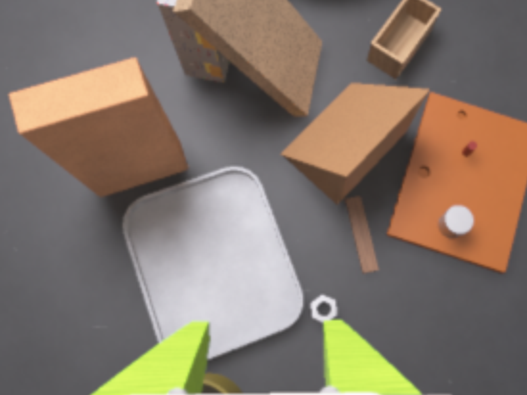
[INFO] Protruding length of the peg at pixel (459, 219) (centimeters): 3.2
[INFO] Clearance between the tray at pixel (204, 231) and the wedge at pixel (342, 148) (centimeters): 4.1
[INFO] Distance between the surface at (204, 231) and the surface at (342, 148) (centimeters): 18.0
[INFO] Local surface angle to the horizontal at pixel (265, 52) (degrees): 59
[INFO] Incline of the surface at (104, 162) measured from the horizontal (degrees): 90
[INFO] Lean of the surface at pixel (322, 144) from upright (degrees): 38
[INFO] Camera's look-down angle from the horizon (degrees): 75
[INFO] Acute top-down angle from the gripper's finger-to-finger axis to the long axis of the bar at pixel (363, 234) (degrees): 78
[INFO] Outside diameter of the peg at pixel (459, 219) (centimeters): 3.0
